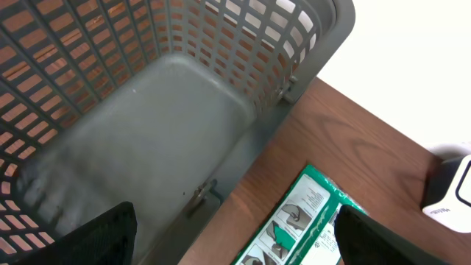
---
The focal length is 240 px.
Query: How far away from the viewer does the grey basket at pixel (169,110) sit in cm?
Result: Looks like 45.0 centimeters.
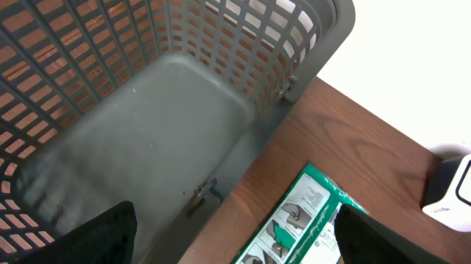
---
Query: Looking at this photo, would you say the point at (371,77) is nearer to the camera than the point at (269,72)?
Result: no
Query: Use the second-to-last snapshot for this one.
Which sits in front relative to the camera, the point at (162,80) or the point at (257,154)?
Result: The point at (257,154), it seems.
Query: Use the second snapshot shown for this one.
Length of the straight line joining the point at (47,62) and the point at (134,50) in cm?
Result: They're about 14.0 centimeters apart.
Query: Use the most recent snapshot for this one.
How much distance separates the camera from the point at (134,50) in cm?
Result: Somewhere near 40.6 centimeters.
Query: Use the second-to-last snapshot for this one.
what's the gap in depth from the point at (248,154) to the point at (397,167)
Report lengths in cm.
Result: The gap is 33.3 centimeters.
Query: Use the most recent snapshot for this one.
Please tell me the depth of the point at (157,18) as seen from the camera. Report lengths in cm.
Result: Somewhere near 40.1 centimeters.
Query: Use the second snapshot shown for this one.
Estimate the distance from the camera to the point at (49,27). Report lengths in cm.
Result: Roughly 27.0 centimeters from the viewpoint.
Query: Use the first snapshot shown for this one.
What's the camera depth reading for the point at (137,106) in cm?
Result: 44.2 centimeters from the camera.
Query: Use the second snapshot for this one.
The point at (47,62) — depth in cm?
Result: Roughly 29.2 centimeters from the viewpoint.
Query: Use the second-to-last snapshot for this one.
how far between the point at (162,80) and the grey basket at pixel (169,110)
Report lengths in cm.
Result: Close to 6.7 centimeters.
